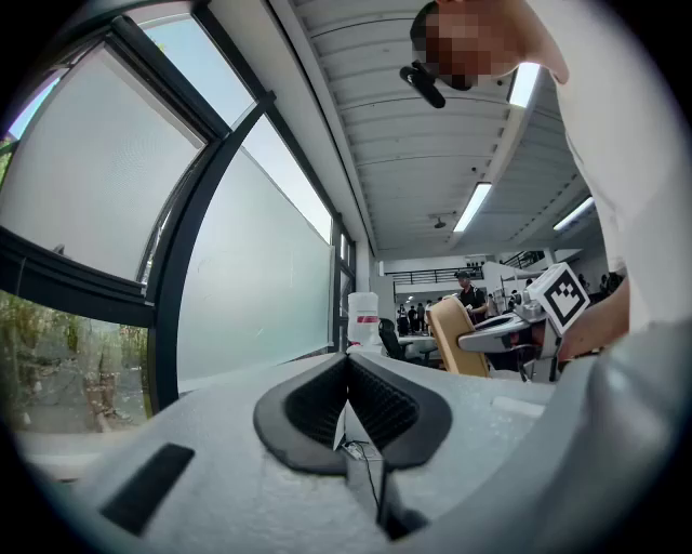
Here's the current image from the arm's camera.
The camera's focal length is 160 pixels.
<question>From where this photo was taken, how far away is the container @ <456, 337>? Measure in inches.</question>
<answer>8.4 inches</answer>
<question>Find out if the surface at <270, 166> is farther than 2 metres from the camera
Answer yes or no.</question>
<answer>no</answer>
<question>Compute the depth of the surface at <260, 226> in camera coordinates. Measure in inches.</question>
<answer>36.7 inches</answer>
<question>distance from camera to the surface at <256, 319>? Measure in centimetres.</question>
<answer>87.2 centimetres</answer>
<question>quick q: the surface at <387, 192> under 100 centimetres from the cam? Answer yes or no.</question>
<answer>no</answer>
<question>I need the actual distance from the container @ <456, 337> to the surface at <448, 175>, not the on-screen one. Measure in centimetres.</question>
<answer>258.6 centimetres</answer>
